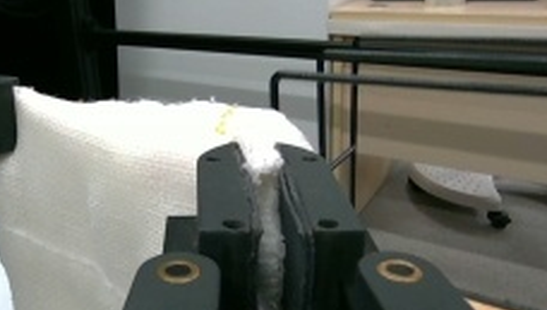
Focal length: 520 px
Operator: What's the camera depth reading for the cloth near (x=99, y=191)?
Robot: 14.5 cm.
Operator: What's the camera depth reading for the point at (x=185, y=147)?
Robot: 12.5 cm.
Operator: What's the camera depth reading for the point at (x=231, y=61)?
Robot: 165.4 cm.
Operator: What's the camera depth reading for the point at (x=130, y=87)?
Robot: 192.2 cm.
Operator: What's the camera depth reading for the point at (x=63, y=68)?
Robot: 161.5 cm.
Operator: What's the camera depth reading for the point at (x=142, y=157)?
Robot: 13.2 cm.
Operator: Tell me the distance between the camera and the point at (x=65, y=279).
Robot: 16.4 cm.
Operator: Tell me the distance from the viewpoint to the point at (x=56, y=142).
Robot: 15.8 cm.
